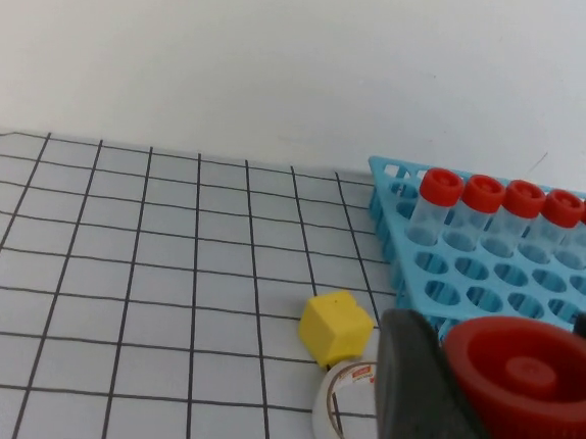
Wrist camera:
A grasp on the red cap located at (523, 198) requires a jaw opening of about 0.031 m.
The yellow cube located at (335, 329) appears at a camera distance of 0.439 m.
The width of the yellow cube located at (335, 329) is 0.056 m.
